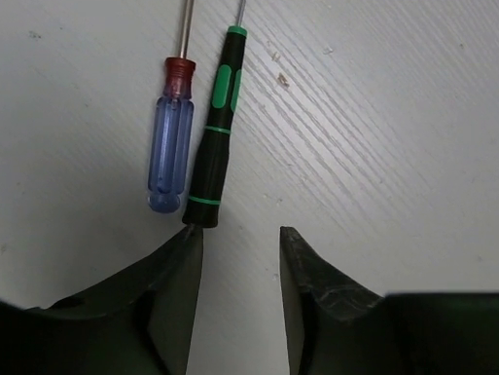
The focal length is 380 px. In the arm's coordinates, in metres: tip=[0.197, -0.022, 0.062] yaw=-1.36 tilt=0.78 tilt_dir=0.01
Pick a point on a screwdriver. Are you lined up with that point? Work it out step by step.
Screwdriver: pixel (203, 202)
Going straight down, the gripper lands at: (224, 211)
Error right in the picture ~ -0.012 m
Error up in the picture ~ 0.008 m
Picture right, in the arm's axes = (cos(yaw), sin(yaw)) = (cos(-1.36), sin(-1.36)) = (0.209, -0.978)
Picture up, in the arm's axes = (-sin(yaw), cos(yaw)) = (0.978, 0.209)
Move = error right * picture right + error up * picture up = -0.012 * (0.209, -0.978) + 0.008 * (0.978, 0.209) = (0.005, 0.013) m
Goal = tip + move = (0.197, -0.022) + (0.005, 0.013) = (0.202, -0.009) m
Length of the move = sqrt(0.005**2 + 0.013**2) = 0.014 m
Lined up (within 0.02 m)? 0.014 < 0.02, so yes
